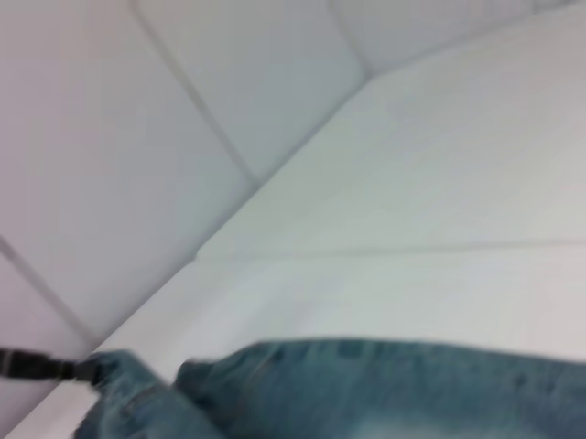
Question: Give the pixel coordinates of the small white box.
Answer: not in the image

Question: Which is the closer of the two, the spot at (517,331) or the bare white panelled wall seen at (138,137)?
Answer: the spot at (517,331)

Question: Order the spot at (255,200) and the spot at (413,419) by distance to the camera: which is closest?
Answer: the spot at (413,419)

